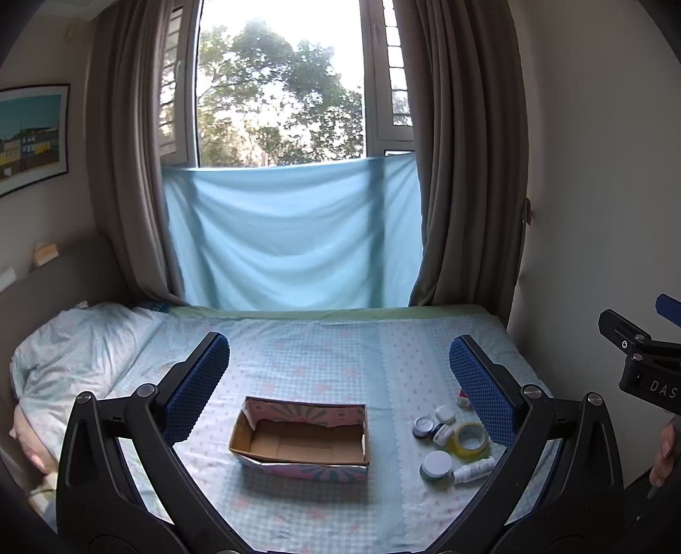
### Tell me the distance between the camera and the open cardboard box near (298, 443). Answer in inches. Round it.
22

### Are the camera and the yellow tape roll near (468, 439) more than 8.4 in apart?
yes

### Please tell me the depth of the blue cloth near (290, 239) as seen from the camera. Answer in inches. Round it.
49

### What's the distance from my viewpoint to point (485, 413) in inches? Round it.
3

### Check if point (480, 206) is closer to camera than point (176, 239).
yes

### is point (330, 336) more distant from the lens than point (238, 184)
no

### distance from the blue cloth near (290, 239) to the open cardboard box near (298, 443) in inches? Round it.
36

